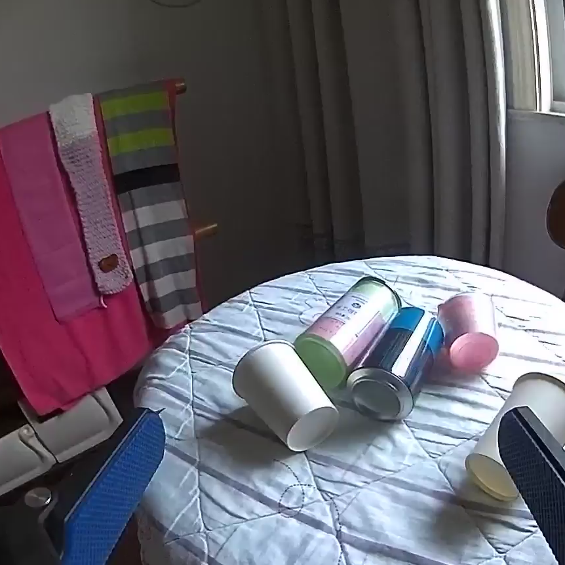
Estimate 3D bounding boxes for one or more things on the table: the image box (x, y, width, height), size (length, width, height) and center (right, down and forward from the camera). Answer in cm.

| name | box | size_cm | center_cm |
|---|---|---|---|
| white paper cup | [233, 340, 105, 111] | [8.2, 6.1, 6.4] | [0.1, 10.9, 35.1] |

